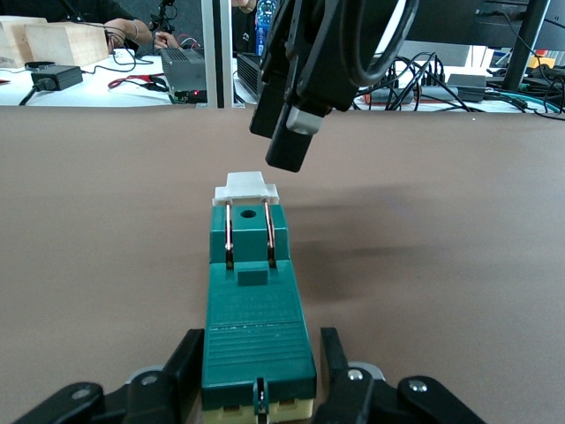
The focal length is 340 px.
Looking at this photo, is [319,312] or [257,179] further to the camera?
[257,179]

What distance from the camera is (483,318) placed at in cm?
19.1

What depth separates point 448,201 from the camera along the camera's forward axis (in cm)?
31.1

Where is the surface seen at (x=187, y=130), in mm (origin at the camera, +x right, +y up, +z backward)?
(-128, 112, -448)

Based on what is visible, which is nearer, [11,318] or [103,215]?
[11,318]

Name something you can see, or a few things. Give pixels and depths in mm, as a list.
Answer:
- load switch (254,309): 147 mm

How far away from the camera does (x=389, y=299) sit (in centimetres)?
20.1

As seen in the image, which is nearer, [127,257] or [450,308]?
[450,308]

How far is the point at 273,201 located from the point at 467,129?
0.447 metres

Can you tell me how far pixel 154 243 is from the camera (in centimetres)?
23.7

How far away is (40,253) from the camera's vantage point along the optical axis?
220 millimetres

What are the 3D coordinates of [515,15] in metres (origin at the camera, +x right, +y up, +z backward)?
(0.528, 0.460, -0.780)

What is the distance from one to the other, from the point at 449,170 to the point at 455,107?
0.372 meters

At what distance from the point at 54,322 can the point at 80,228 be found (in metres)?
0.091

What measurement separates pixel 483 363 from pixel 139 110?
527 millimetres

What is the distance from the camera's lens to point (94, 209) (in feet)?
0.884

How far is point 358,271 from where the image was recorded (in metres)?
0.221

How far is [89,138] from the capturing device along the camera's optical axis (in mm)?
410
